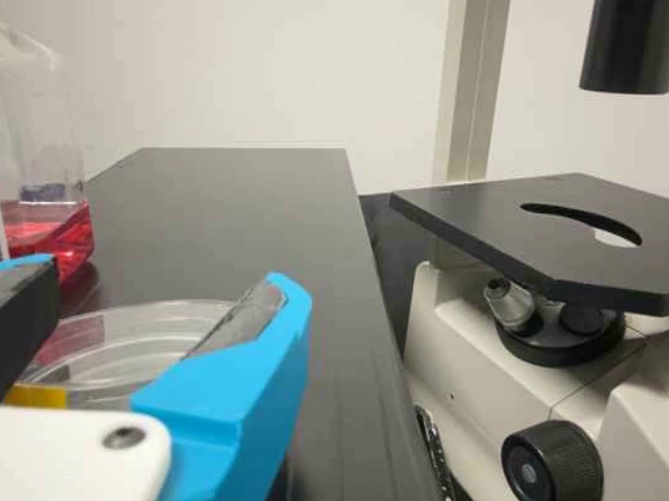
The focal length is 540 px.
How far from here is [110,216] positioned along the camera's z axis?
418mm

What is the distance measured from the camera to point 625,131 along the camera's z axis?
3.449 feet

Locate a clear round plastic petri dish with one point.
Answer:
[125, 345]

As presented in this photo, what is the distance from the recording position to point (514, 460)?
30.8 cm

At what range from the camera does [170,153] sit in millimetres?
651

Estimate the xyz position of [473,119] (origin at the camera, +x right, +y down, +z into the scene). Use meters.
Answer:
(0.114, -0.108, 0.446)

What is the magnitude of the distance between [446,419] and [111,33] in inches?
34.86

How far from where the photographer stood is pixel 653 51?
0.292 metres

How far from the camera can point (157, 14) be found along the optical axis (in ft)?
3.124

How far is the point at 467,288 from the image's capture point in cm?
43.4

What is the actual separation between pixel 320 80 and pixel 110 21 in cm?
38.3

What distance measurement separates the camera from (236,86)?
101.5 cm

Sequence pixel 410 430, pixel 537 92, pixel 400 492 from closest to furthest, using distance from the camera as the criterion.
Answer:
pixel 400 492 < pixel 410 430 < pixel 537 92

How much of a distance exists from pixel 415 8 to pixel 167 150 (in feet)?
1.908

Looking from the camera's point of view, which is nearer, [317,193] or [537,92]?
[317,193]

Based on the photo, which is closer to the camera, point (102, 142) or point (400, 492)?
point (400, 492)

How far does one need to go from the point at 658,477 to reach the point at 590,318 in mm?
103

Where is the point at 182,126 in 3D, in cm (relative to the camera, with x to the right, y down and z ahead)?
(-29.0, -23.8, 103.1)
